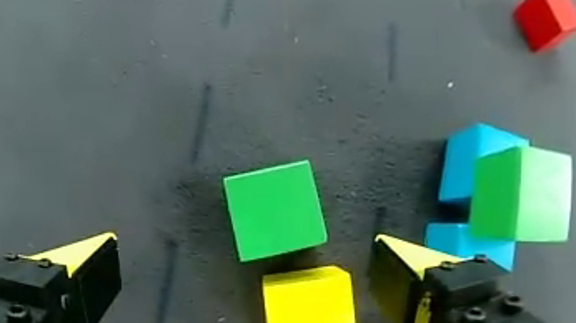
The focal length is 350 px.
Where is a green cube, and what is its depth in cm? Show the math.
Position in the image: (273, 208)
Edges: (229, 221), (320, 201)
Size in the image = √((320 - 229)² + (221 - 201)²) = 93 px
Physical size ≈ 3.1 cm
Distance from the camera = focal length × physical size / size in the image = 350 × 3.1 / 93 = 11.7 cm
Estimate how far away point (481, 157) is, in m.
0.106
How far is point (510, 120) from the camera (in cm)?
14.6
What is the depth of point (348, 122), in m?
0.151
